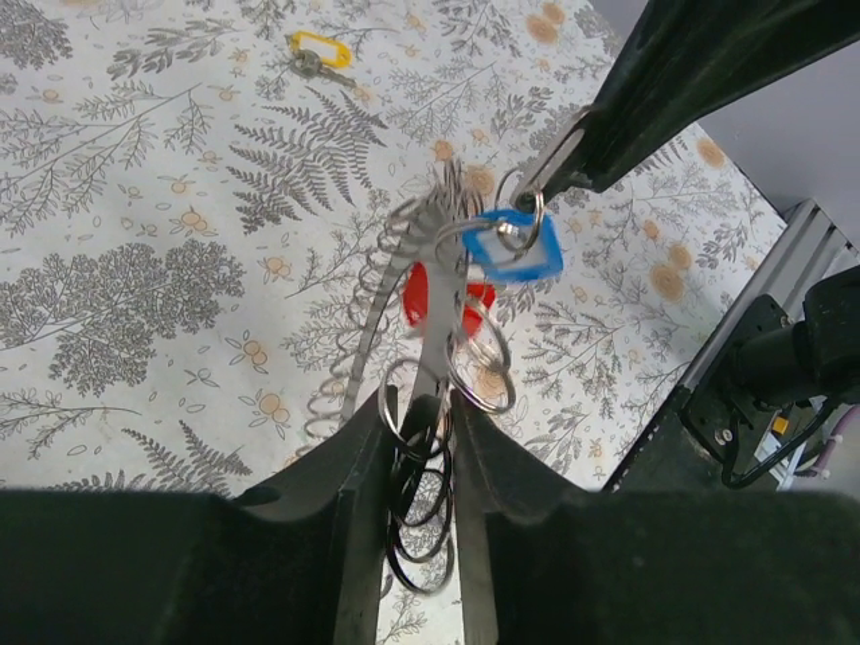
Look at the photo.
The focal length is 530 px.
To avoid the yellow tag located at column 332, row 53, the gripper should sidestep right.
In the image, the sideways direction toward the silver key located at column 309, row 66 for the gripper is left.
